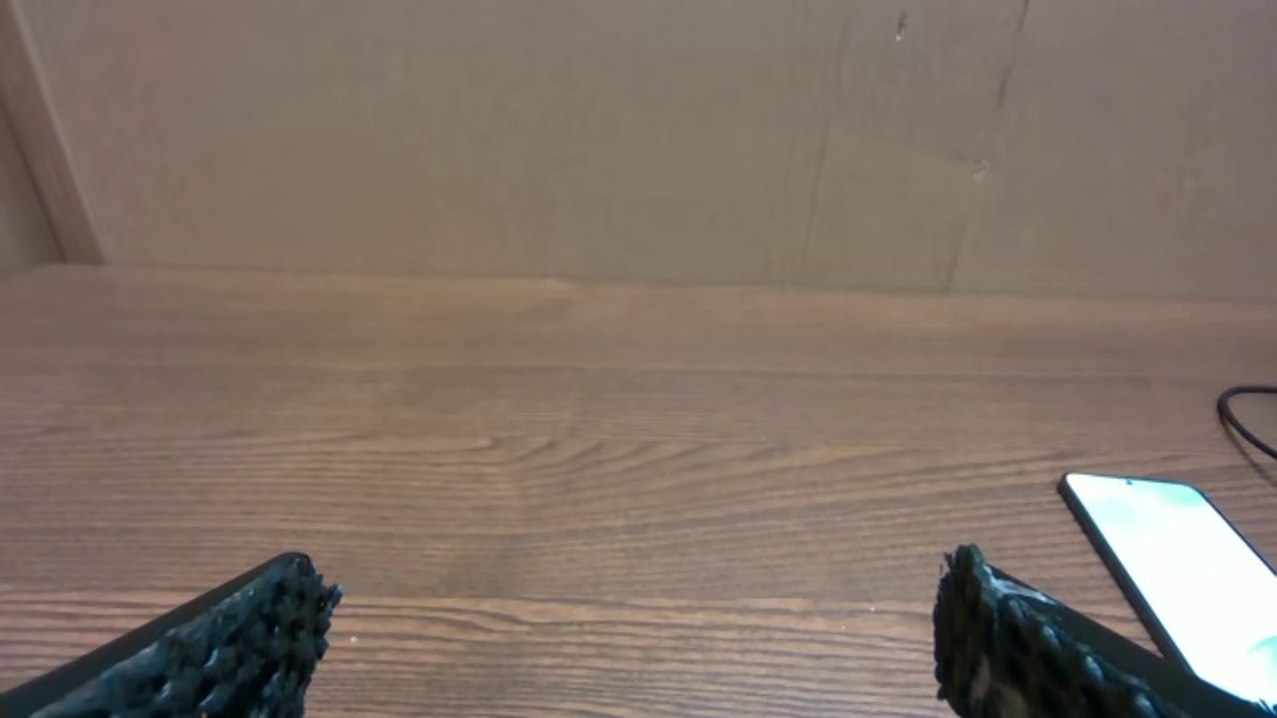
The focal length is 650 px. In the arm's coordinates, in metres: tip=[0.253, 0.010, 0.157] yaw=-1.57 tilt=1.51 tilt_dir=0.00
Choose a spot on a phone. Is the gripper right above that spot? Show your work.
Phone: at (1194, 577)
Going straight down, the gripper lands: below the image
Gap right in the image ≈ 0.281 m
Gap up in the image ≈ 0.156 m
Image right, in the arm's axes = (cos(yaw), sin(yaw)) = (cos(-1.57), sin(-1.57)) = (0.001, -1.000)
Image up, in the arm's axes = (-sin(yaw), cos(yaw)) = (1.000, 0.001)
Move = gap right × image right + gap up × image up = 0.281 × (0.001, -1.000) + 0.156 × (1.000, 0.001) = (0.156, -0.281) m
Goal = tip + move = (0.253, 0.010) + (0.156, -0.281) = (0.409, -0.271) m
Length of the move = √(0.156² + (-0.281)²) = 0.321 m
Lined up (within 0.02 m)? 0.321 ≥ 0.02, so no
